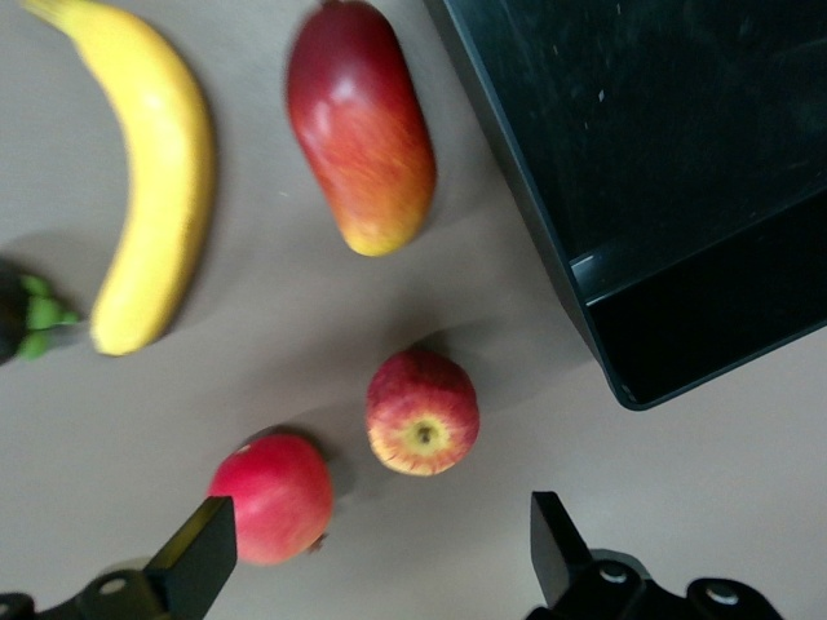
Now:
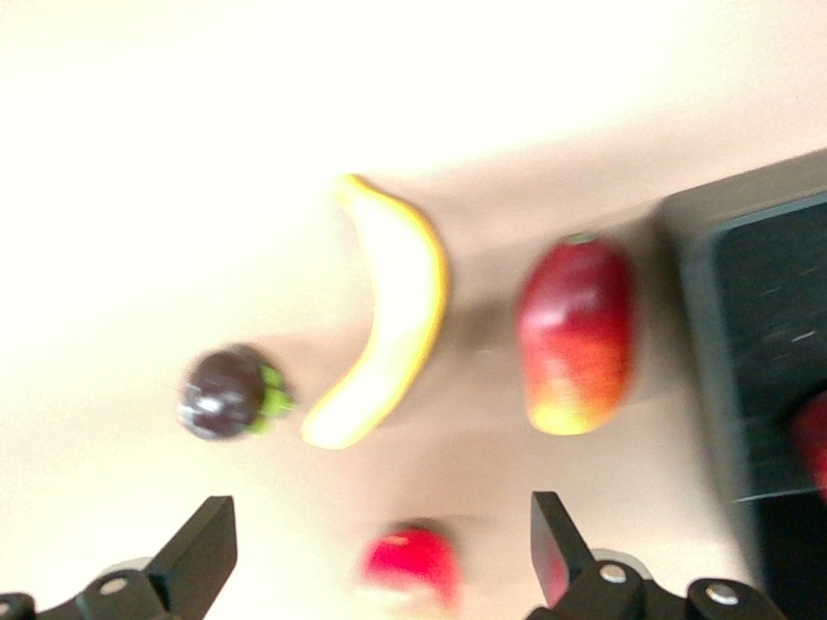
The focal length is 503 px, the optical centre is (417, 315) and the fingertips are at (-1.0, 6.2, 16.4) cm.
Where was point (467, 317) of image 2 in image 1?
[249, 155]
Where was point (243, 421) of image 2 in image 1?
[7, 347]
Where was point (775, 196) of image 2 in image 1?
out of view
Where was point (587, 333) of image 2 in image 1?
[371, 109]
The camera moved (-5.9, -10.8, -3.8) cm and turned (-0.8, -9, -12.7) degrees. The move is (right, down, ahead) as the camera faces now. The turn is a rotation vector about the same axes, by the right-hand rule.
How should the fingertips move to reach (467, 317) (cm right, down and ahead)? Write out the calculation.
Match in image 1: (249, 155)
Lens distortion: small
Corrected for the turn = (249, 155) rotated by (0.8, 9, 12.7) degrees = (370, 129)
Disparity in y = 129 - 317 = -188 px
Pixels from centre = 129 - 315 = -186 px
Depth = (focal length × move down - pixels from centre × move ahead) / disparity = (503 × (-10.8) - (-186) × (-3.8)) / (-188) = (-5432.4 - 706.8) / (-188) = -6139.2 / (-188) = 32.7 cm
Right of the camera = (x - centre x) × depth / focal length = (467 - 417) × 32.7 / 503 = 3.3 cm
Down from the camera = (y - centre y) × depth / focal length = (317 - 315) × 32.7 / 503 = 0.1 cm
From the fingertips = (right, down, depth) - fingertips = (3.3, 0.1, 32.7) - (-1.0, 6.2, 16.4) = (4.3, -6.1, 16.3) cm
If I closed now, would that point be between the fingertips? no
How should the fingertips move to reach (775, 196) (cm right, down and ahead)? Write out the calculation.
Match in image 1: out of view, so can't triangulate
Estimated depth ≈ 22.7 cm
Right of the camera ≈ 16.4 cm
Down from the camera ≈ -5.4 cm
From the fingertips = (right, down, depth) - fingertips = (16.4, -5.4, 22.7) - (-1.0, 6.2, 16.4) = (17.4, -11.6, 6.3) cm
If I closed now, would that point be between the fingertips? no
